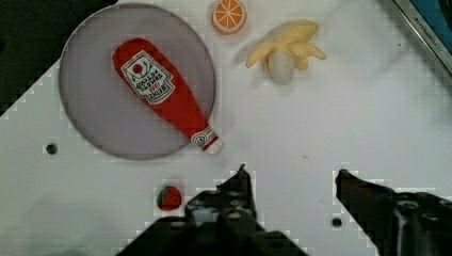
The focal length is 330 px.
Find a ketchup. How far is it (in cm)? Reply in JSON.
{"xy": [160, 98], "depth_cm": 48.3}
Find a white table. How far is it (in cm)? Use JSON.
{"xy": [331, 123], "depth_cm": 54.1}
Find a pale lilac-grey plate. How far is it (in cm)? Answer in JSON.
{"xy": [96, 107], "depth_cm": 50.3}
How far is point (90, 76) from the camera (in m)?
0.492
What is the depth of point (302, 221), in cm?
52.4
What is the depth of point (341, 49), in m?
0.542
